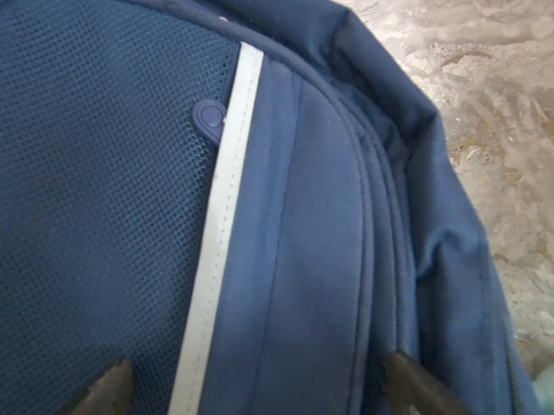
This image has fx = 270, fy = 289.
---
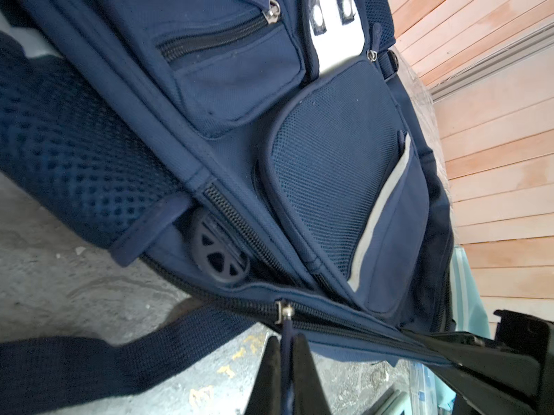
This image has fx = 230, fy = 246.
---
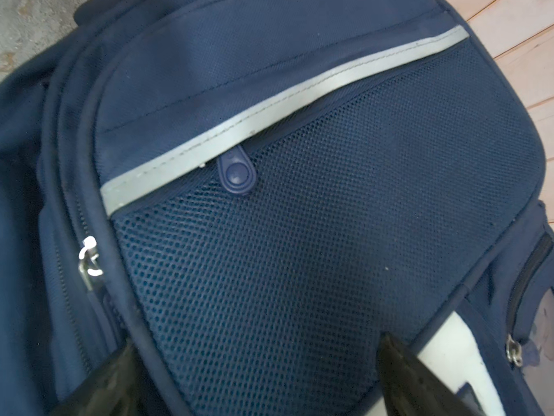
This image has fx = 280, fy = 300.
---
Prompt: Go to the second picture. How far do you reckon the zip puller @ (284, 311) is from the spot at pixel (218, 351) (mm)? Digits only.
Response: 72

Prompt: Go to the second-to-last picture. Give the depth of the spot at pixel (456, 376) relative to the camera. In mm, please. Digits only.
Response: 145

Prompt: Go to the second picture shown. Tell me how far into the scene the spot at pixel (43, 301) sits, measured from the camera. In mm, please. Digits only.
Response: 104

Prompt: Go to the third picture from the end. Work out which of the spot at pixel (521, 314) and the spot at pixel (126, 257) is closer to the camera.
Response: spot at pixel (126, 257)

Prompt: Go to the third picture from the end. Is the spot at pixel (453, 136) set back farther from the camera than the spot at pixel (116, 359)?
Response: yes

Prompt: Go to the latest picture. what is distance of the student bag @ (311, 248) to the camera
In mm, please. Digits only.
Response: 109

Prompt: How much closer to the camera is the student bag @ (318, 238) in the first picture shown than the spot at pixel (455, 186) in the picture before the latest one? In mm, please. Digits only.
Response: 588

